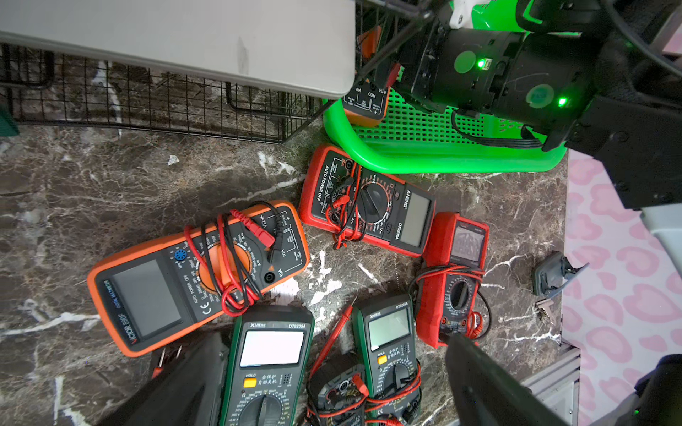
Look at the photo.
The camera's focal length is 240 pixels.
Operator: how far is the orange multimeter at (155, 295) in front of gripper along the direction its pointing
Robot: 8.5 cm.
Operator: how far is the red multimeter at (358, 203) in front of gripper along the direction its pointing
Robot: 18.8 cm.
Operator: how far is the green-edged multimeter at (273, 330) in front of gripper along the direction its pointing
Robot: 11.1 cm.
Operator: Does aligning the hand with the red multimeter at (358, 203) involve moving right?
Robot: Yes.
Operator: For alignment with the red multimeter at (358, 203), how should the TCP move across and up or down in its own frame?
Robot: 2.9 cm to the right and 2.7 cm down.
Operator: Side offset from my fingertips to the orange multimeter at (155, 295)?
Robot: 14.7 cm to the left.
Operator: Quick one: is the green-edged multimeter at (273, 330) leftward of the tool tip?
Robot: Yes.
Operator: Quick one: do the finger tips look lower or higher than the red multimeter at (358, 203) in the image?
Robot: Lower.
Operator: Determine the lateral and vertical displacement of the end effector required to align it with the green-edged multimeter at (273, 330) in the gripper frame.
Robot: 6.3 cm to the left and 13.1 cm down.
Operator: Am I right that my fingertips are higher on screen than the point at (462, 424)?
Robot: Yes.
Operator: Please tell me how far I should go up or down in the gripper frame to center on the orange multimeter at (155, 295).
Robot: 5.8 cm down.
